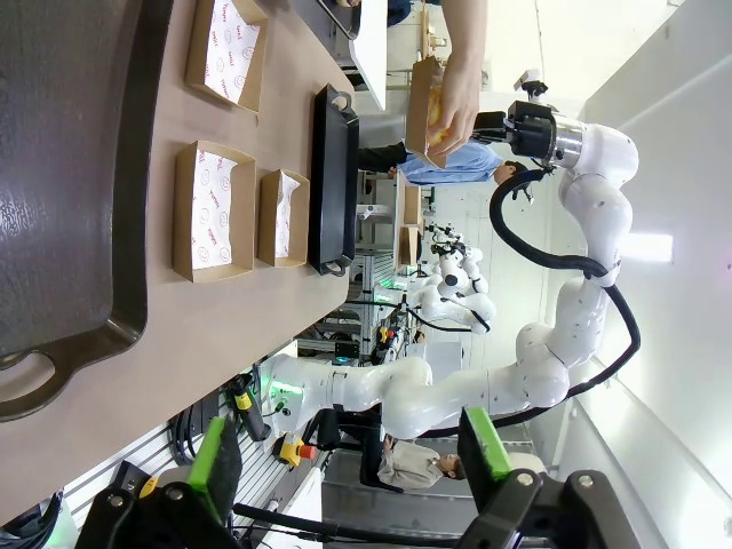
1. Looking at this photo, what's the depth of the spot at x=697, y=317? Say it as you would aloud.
One hundred eighty-three centimetres.
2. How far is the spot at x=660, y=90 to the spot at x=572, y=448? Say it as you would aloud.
Three hundred thirty-eight centimetres.
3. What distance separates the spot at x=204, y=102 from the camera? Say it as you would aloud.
Forty-one centimetres.
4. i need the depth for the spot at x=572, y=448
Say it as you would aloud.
Three hundred sixty-two centimetres.
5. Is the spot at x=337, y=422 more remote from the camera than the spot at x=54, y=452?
Yes.
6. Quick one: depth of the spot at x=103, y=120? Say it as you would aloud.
Twenty-seven centimetres.
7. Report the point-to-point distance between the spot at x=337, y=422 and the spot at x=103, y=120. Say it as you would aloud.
Two hundred fifty-three centimetres.
